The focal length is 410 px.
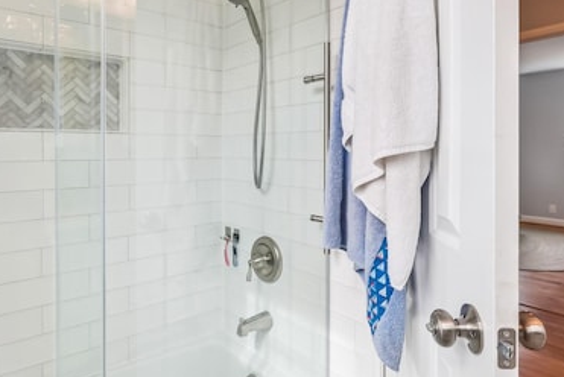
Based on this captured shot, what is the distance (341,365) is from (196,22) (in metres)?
1.39

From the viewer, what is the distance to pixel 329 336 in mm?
1571

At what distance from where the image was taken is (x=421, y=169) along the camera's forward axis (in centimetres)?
87

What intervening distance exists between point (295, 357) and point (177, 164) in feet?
2.86

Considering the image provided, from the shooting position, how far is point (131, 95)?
147 centimetres

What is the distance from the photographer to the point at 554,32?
10.1 feet

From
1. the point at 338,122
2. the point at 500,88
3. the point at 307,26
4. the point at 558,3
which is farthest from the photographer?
the point at 558,3

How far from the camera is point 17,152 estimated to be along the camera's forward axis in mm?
1425

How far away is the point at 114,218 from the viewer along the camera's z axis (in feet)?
4.72

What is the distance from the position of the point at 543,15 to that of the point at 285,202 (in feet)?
9.36

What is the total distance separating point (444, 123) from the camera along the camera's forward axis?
0.80 meters

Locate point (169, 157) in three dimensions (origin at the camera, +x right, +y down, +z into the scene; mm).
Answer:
(-451, -129, 1602)

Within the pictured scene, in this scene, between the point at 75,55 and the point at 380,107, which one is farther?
the point at 75,55

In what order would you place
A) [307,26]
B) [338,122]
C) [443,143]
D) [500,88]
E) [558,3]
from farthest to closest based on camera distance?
[558,3], [307,26], [338,122], [443,143], [500,88]

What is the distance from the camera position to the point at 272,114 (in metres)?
1.63

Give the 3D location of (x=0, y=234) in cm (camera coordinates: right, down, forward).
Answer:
(-100, 16, 142)

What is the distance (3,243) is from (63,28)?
829 millimetres

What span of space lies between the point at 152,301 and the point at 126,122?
0.72m

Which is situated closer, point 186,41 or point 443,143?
point 443,143

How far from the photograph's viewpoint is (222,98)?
5.43ft

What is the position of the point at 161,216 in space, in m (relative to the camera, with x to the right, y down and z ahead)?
(-0.48, 0.11, 1.63)

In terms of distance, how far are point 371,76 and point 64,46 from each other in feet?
2.77

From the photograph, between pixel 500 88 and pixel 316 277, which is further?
pixel 316 277
